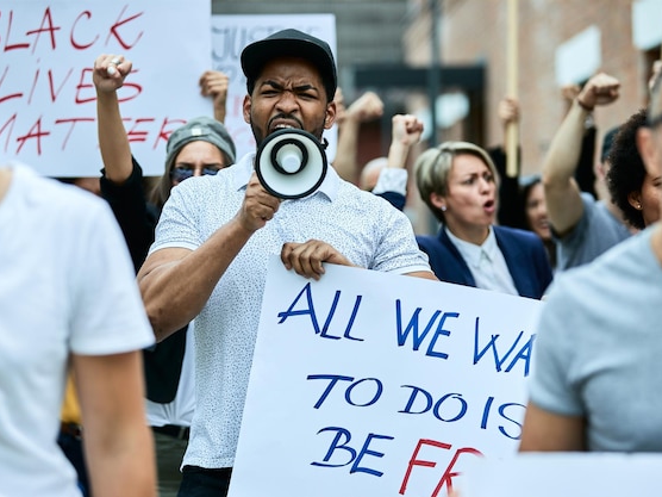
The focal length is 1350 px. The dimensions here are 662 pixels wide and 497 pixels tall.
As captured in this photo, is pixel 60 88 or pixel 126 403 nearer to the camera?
pixel 126 403

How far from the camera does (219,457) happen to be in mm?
3344

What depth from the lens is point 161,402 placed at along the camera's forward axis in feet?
17.6

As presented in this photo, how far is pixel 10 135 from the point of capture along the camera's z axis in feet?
17.8

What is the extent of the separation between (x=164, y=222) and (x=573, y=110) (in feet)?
9.02

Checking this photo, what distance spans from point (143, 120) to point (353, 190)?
2.27 meters

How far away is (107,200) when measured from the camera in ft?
15.1

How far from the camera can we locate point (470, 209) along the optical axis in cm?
562

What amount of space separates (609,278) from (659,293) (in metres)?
0.09

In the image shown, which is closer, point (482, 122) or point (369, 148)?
point (482, 122)

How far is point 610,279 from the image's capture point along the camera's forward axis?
7.69ft

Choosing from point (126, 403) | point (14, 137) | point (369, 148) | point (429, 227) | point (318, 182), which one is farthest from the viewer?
point (369, 148)

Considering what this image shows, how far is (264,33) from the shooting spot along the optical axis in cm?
668

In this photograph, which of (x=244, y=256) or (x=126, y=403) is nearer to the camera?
(x=126, y=403)

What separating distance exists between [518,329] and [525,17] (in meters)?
14.8

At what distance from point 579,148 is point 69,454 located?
2507mm

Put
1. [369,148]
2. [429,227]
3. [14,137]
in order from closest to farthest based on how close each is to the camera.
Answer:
[14,137] < [429,227] < [369,148]

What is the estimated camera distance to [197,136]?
5.12 meters

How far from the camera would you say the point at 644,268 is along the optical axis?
2329 mm

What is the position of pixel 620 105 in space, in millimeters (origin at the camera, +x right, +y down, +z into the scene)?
(2784, -1372, 12940)

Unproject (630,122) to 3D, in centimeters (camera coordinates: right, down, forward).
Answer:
(88, -37, 396)

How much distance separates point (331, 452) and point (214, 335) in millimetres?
433

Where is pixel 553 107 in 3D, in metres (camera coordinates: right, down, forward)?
(2.69, -1.70, 16.32)
